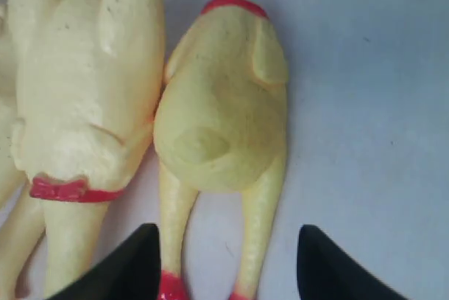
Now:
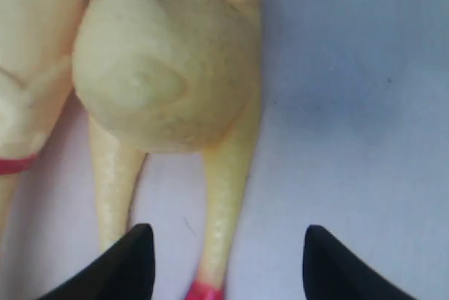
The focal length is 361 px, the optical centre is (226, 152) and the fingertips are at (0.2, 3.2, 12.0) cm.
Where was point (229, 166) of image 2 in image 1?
[260, 203]
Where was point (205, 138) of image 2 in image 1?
[242, 182]
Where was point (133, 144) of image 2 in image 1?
[190, 184]
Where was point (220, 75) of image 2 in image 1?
[254, 139]
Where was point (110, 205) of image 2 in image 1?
[171, 229]
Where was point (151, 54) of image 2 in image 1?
[207, 125]
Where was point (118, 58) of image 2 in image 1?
[185, 127]
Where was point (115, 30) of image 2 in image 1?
[184, 109]
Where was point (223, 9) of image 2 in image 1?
[256, 92]
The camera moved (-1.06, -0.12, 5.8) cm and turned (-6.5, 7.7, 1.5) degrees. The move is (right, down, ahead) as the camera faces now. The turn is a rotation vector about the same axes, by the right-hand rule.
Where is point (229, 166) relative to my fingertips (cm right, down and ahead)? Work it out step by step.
In image 1: (260, 203)
Lens distortion: small
With the camera's turn undone = (260, 203) rotated by (6.5, -7.7, -1.5) degrees = (212, 161)
Shift in x = 212 - 229 = -17 px
Pixels from centre = 212 - 226 = -14 px
Depth = (focal length · move right - pixels from centre · move ahead) / shift = (361 · (-1.06) - (-14) · 5.8) / (-17) = (-382.66 - (-81.2)) / (-17) = -301.46 / (-17) = 17.7 cm
Right of the camera = (x - centre x) · depth / focal length = (229 - 226) · 17.7 / 361 = 0.1 cm
Down from the camera = (y - centre y) · depth / focal length = (166 - 152) · 17.7 / 361 = 0.7 cm
From the fingertips = (right, down, depth) - fingertips = (0.1, 0.7, 17.7) - (0.2, 3.2, 12.0) = (-0.1, -2.5, 5.7) cm
Between the fingers? no
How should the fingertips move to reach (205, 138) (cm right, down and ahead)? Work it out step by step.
In image 1: (242, 182)
Lens distortion: small, but the point shifts too little to triangulate reliably
Estimated depth ≈ 15.9 cm
Right of the camera = (x - centre x) · depth / focal length = (205 - 226) · 15.9 / 361 = -0.9 cm
Down from the camera = (y - centre y) · depth / focal length = (138 - 152) · 15.9 / 361 = -0.6 cm
From the fingertips = (right, down, depth) - fingertips = (-0.9, -0.6, 15.9) - (0.2, 3.2, 12.0) = (-1.1, -3.8, 3.9) cm
Between the fingers? no
